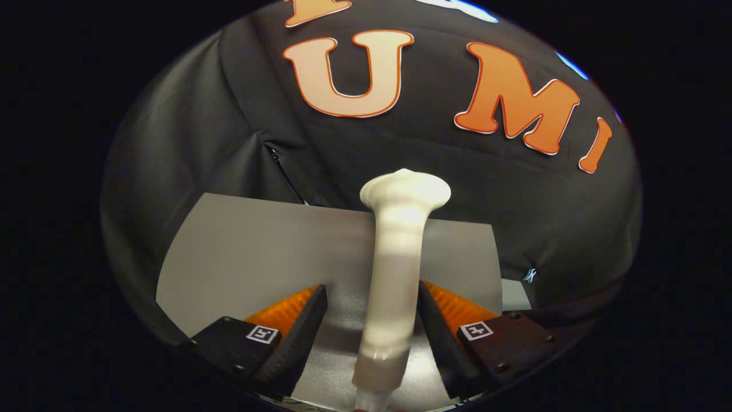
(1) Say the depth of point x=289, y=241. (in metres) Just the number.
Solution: 0.22
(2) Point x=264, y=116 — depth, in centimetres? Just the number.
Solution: 47
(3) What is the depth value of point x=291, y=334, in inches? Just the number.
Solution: 3
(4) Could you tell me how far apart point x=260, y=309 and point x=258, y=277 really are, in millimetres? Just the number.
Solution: 46
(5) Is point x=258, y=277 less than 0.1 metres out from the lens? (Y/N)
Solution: N
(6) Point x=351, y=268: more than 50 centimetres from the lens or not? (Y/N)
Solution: N
